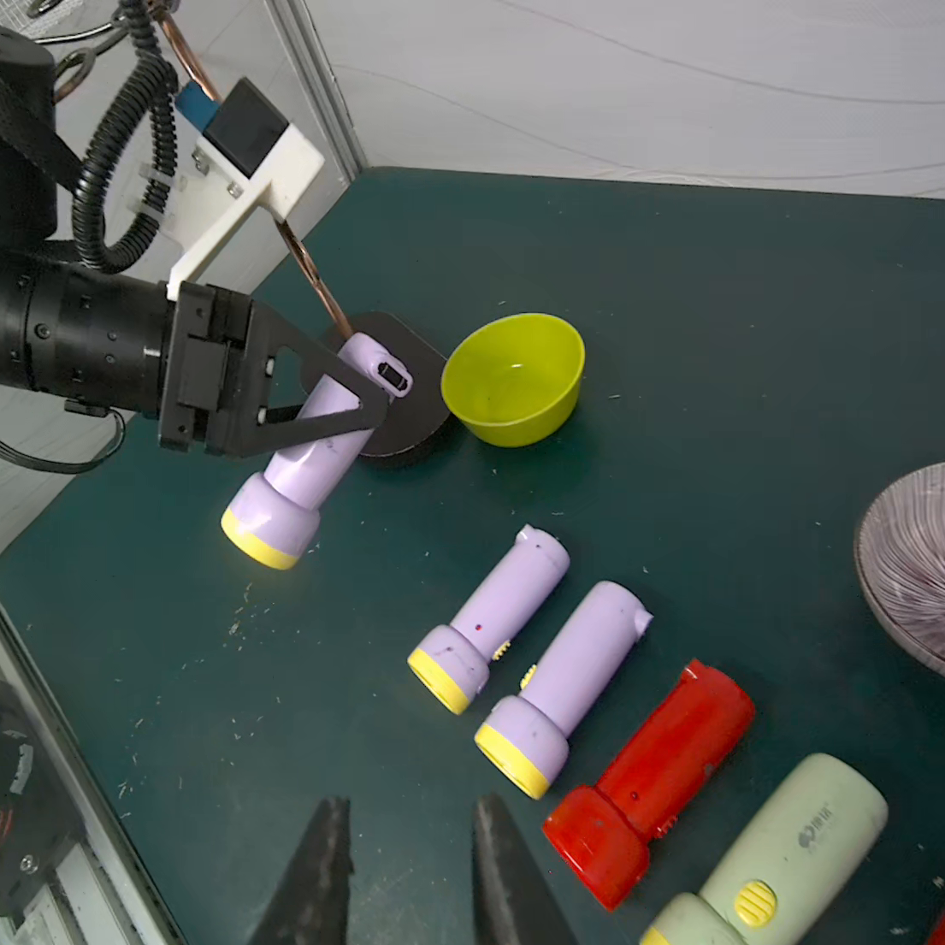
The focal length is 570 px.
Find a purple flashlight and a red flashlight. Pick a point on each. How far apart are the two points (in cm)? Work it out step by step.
Purple flashlight: pixel (526, 732), depth ~ 31.5 cm
Red flashlight: pixel (605, 824), depth ~ 28.2 cm
Gap in the image plane ~ 4.3 cm
Depth gap = 31.5 - 28.2 = 3.3 cm
Distance = sqrt(gap in the image plane**2 + depth gap**2) = sqrt(4.3**2 + 3.3**2) = 5.4 cm
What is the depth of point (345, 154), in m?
0.853
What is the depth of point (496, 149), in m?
0.718
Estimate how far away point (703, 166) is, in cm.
57.3
